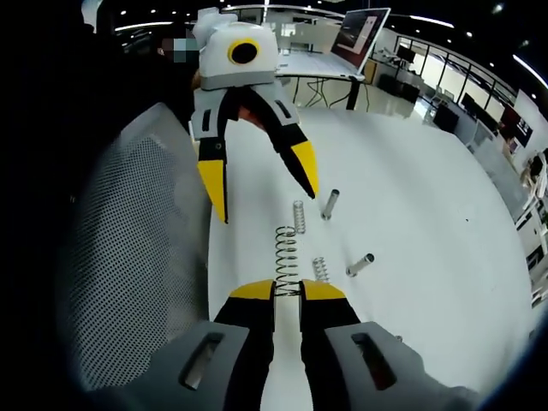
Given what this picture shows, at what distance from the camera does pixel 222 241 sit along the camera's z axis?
25.1 centimetres

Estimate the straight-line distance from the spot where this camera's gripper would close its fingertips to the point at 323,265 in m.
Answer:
0.123

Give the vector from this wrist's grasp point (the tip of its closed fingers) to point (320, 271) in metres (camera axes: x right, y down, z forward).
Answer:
(0.049, 0.030, 0.103)

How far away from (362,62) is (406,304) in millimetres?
548

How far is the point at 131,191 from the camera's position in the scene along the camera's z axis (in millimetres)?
159

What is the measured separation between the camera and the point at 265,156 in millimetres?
370

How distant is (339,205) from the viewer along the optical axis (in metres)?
0.297

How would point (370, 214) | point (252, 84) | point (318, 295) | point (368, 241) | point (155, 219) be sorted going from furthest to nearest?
point (370, 214)
point (368, 241)
point (155, 219)
point (252, 84)
point (318, 295)

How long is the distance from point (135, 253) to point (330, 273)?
0.243m

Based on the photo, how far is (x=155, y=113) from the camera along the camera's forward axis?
0.200 metres

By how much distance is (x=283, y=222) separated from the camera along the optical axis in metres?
0.275

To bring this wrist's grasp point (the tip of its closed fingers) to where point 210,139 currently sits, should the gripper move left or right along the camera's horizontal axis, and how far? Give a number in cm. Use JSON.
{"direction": "left", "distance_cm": 6.2}

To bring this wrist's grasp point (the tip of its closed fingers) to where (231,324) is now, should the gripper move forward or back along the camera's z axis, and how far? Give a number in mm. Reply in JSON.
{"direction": "back", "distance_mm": 66}

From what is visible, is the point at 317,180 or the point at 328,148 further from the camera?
the point at 328,148

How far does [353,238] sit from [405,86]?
208.63 inches

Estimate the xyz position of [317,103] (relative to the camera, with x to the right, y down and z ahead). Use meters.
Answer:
(0.517, -1.426, 2.285)

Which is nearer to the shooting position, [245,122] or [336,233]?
[336,233]

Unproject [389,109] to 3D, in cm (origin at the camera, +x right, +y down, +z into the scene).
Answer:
(212.4, -184.2, 275.9)

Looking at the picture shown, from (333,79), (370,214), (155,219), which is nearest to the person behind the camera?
(155,219)

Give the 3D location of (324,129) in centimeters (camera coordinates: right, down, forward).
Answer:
(11.8, -19.7, 45.3)

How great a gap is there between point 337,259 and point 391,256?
3.74 inches

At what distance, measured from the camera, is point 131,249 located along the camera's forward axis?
139 millimetres

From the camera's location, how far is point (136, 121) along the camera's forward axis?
16.8 centimetres

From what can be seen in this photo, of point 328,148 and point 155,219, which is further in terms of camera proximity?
point 328,148

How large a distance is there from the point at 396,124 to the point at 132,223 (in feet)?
2.590

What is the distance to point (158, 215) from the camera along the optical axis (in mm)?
195

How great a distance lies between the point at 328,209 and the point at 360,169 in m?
0.160
